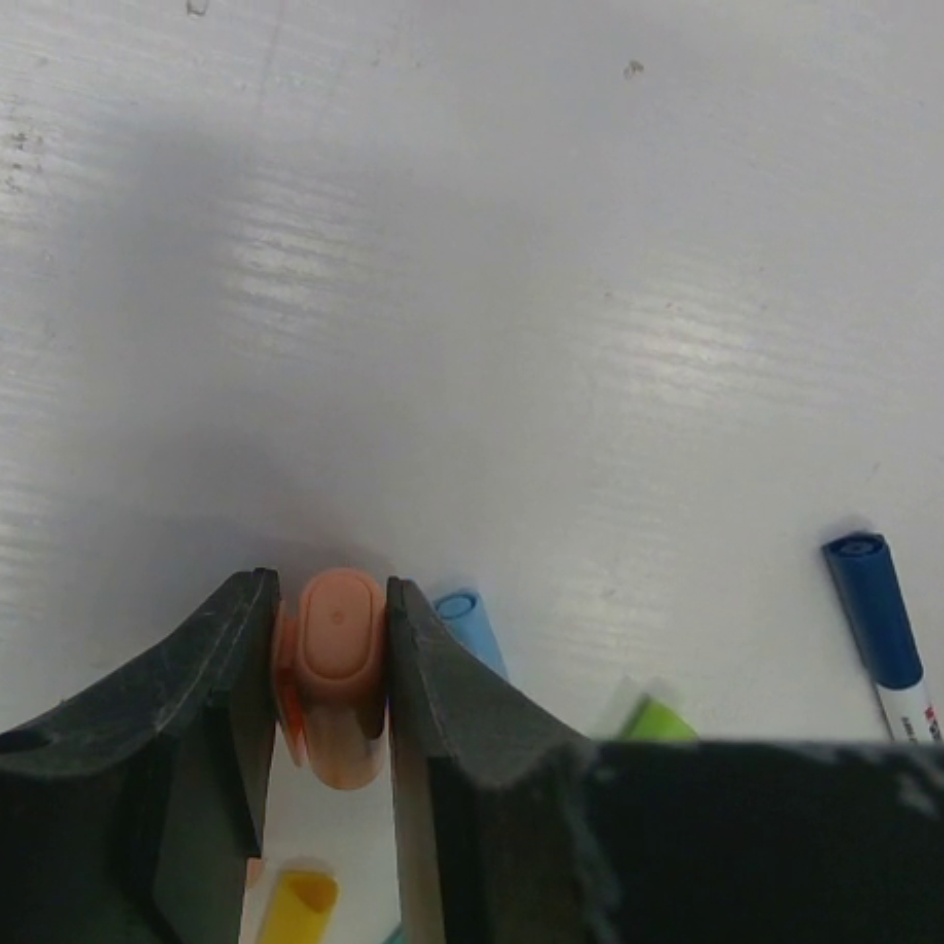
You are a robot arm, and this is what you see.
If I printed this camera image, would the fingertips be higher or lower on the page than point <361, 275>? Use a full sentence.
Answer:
In the camera image, the fingertips appear lower than point <361, 275>.
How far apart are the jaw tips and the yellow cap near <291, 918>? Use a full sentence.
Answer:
The yellow cap near <291, 918> is located 7.3 centimetres from the end effector's fingertips.
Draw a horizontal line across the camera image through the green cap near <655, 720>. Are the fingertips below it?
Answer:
No.
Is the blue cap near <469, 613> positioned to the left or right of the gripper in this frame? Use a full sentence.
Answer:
For alignment with the blue cap near <469, 613>, the direction of travel is right.
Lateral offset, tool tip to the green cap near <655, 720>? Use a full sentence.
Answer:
Lining my fingers up with the green cap near <655, 720> takes a sideways move of 7.0 centimetres to the right.
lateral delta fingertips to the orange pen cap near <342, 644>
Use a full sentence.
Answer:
The lateral shift required before the jaws line up with the orange pen cap near <342, 644> is 0.3 centimetres to the right.
